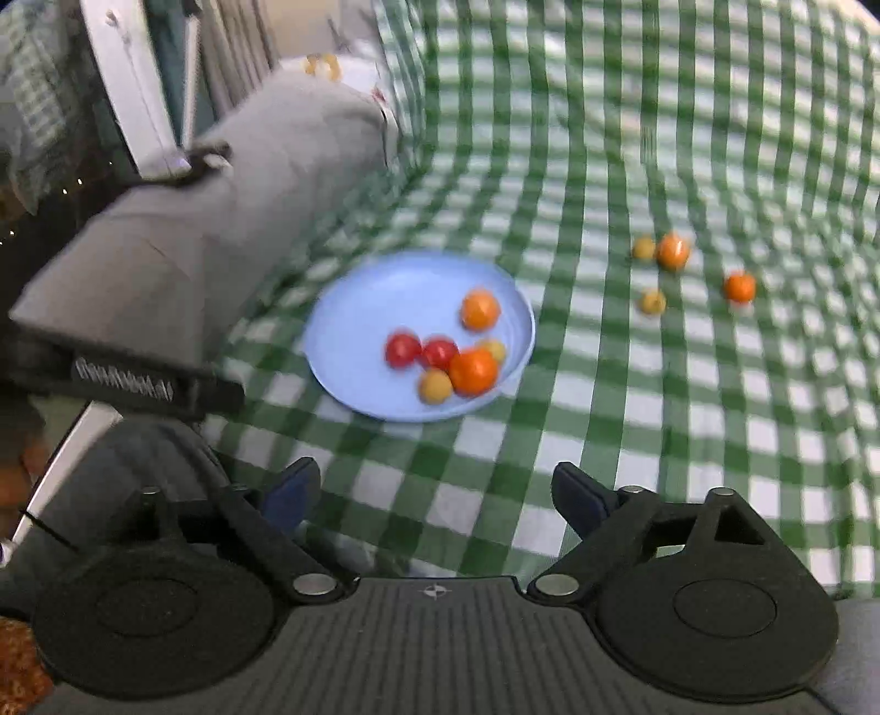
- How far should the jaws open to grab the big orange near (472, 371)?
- 4cm
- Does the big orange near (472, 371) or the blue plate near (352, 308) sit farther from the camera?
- the blue plate
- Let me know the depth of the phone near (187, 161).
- 33cm
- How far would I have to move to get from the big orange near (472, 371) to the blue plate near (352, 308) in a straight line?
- 15cm
